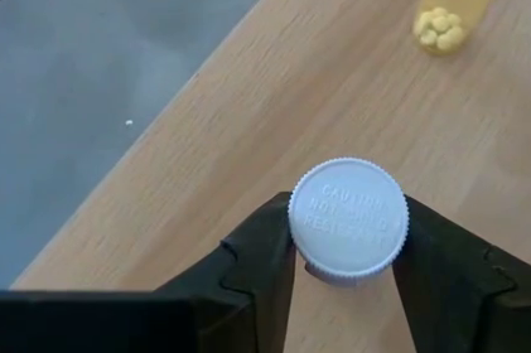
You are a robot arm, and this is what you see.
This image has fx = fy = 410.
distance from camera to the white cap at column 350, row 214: 0.088 m.
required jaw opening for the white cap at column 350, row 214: 0.026 m.
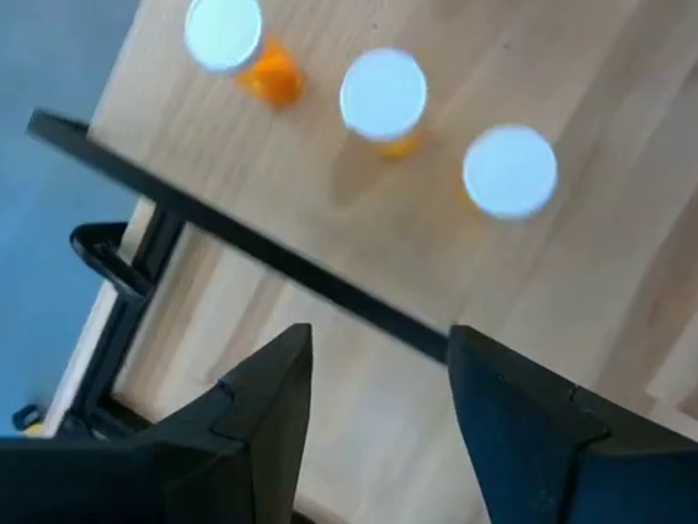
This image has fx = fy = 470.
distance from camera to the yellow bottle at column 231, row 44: 0.150 m.
